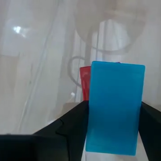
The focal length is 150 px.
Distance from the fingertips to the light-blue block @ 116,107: 14 mm.
